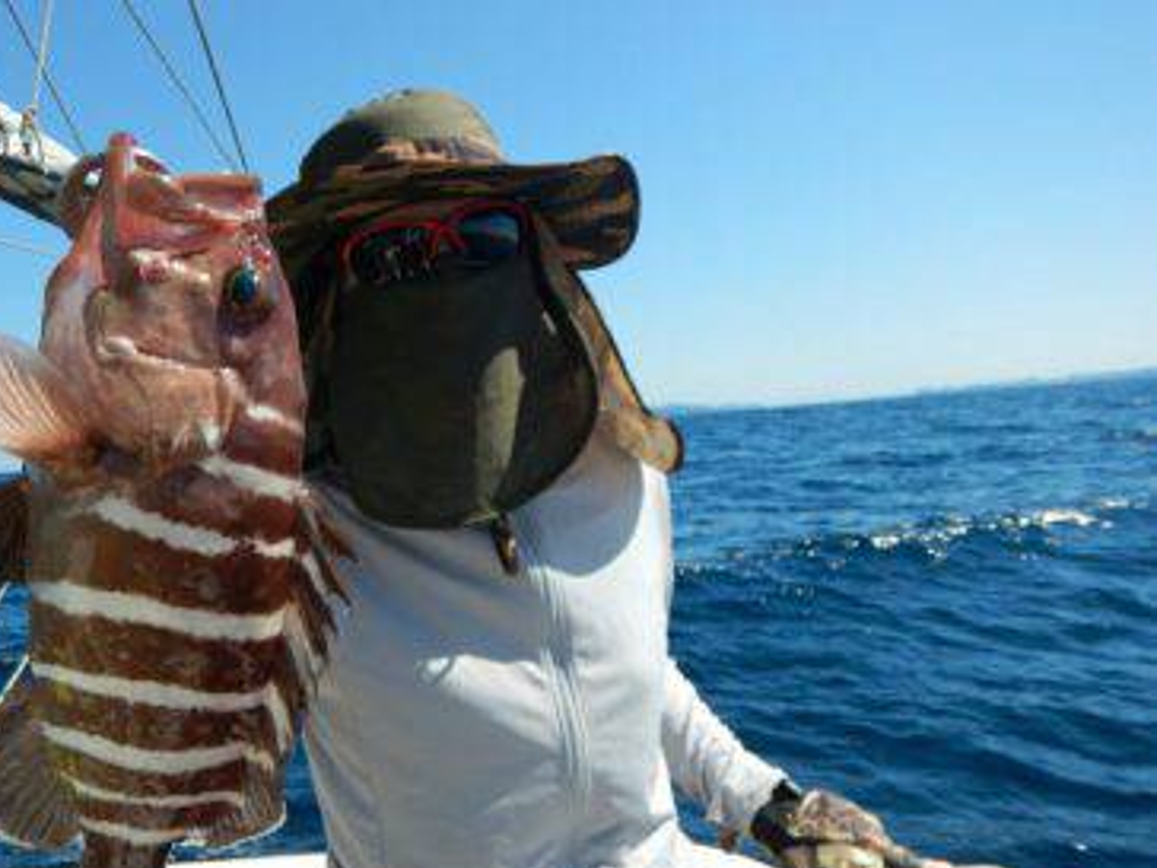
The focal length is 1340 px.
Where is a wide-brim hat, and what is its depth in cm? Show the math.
Position in the image: (446, 170)
Endpoints: (300, 170), (637, 195)
Apparent span = √((637 - 300)² + (195 - 170)²) = 338 px
Physical span ≈ 26.1 cm
Distance = focal length · physical span / apparent span = 1340 · 26.1 / 338 = 103.5 cm
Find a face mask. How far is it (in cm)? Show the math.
Position in the image: (456, 395)
Endpoints: (335, 459), (573, 329)
Apparent span = √((573 - 335)² + (459 - 329)²) = 271 px
Physical span ≈ 21.0 cm
Distance = focal length · physical span / apparent span = 1340 · 21.0 / 271 = 103.8 cm
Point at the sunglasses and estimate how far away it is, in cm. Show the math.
Position in the image: (437, 243)
Endpoints: (341, 262), (529, 224)
Apparent span = √((529 - 341)² + (262 - 224)²) = 192 px
Physical span ≈ 15.0 cm
Distance = focal length · physical span / apparent span = 1340 · 15.0 / 192 = 104.7 cm
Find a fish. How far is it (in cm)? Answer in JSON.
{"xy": [147, 542], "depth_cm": 81.5}
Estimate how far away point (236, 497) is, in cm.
83.1
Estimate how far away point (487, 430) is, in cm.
104.0
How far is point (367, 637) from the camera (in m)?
1.052
